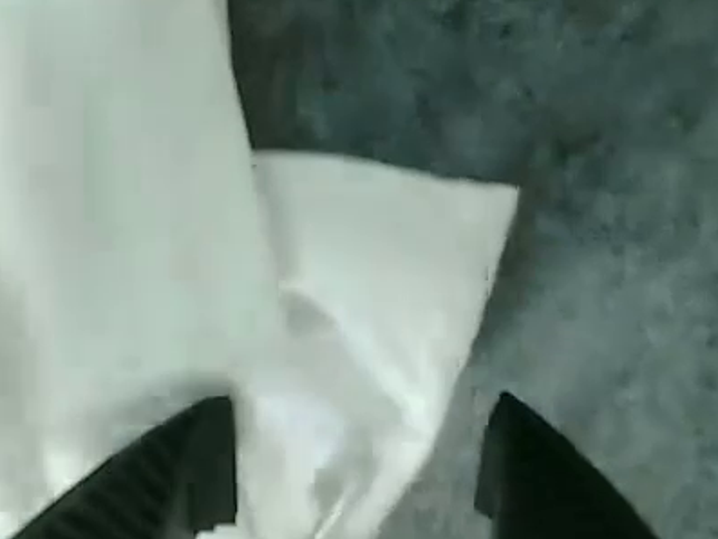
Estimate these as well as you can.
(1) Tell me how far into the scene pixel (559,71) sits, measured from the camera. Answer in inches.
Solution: The distance from the camera to pixel (559,71) is 4.7 inches.
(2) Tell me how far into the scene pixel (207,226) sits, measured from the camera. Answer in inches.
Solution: The distance from the camera to pixel (207,226) is 4.2 inches.
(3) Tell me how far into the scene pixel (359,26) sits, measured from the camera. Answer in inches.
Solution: The distance from the camera to pixel (359,26) is 4.4 inches.
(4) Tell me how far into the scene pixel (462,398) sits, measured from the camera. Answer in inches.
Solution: The distance from the camera to pixel (462,398) is 5.6 inches.
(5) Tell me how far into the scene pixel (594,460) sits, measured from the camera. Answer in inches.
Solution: The distance from the camera to pixel (594,460) is 6.0 inches.
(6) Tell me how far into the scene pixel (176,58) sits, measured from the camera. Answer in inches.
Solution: The distance from the camera to pixel (176,58) is 3.8 inches.
